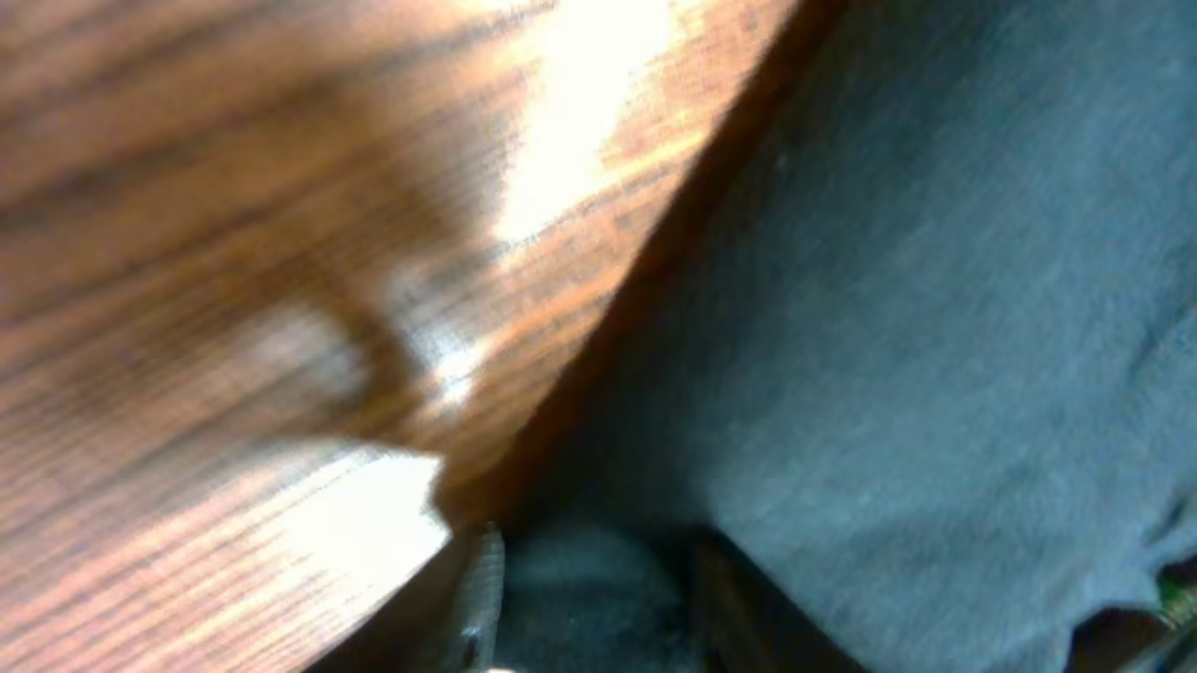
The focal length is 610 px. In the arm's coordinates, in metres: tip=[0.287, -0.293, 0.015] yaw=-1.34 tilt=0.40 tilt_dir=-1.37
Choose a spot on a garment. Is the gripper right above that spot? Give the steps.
Garment: at (900, 391)
Spot straight below the gripper: (559, 485)
Gap right in the picture ≈ 0.069 m
Gap up in the picture ≈ 0.009 m
Picture right, in the arm's axes = (cos(yaw), sin(yaw)) = (cos(-1.34), sin(-1.34)) = (0.229, -0.973)
Picture up, in the arm's axes = (-sin(yaw), cos(yaw)) = (0.973, 0.229)
Move = gap right × picture right + gap up × picture up = 0.069 × (0.229, -0.973) + 0.009 × (0.973, 0.229) = (0.025, -0.065) m
New position = tip + move = (0.287, -0.293) + (0.025, -0.065) = (0.312, -0.358) m
Length of the move = √(0.025² + (-0.065)²) = 0.070 m
Lined up (within 0.02 m)? 0.070 ≥ 0.02, so no
